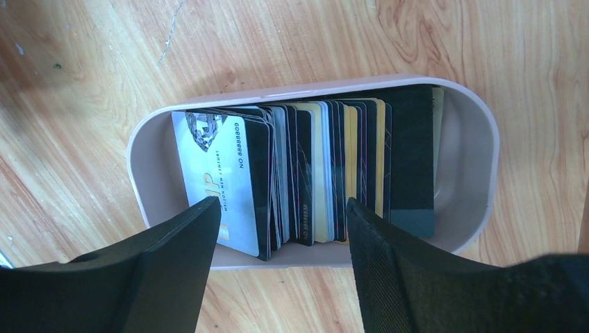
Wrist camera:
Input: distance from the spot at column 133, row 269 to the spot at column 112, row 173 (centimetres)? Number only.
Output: 17.7
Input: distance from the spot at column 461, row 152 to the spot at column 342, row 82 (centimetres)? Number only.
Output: 7.8
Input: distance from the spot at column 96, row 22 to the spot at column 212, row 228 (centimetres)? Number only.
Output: 15.0
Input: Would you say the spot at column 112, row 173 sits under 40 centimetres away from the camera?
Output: yes
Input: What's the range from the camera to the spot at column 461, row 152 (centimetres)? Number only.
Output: 16.6
